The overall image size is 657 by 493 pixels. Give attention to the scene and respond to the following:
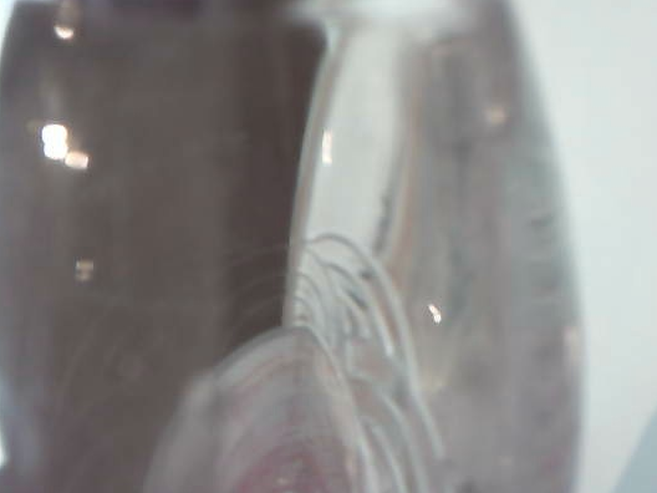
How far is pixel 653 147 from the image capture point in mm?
168

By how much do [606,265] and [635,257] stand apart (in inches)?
0.54

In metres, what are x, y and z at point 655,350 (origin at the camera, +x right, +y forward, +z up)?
(0.103, 0.174, -0.033)

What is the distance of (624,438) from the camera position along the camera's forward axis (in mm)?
190

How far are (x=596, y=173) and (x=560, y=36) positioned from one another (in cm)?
5.5

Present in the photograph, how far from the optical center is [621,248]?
185 mm

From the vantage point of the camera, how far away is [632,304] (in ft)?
0.597

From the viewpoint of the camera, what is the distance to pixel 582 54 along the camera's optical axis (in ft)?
0.642

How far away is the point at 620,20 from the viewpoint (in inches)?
7.02

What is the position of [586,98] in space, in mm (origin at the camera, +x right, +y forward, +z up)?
(92, 195, 52)

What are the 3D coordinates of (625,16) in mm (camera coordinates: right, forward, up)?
(96, 176, 74)

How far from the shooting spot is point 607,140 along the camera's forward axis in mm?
188

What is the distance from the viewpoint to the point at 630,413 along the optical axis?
7.33 inches

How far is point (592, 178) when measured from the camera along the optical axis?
195 mm

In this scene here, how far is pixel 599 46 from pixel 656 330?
0.318ft
